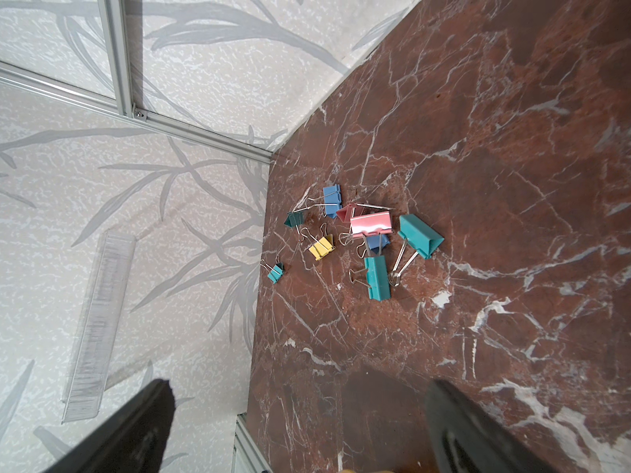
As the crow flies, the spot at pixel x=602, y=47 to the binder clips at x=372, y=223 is 0.23 meters.
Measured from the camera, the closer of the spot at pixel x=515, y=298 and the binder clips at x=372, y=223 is the spot at pixel x=515, y=298.
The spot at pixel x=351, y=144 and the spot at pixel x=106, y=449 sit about 0.46 meters from each other.
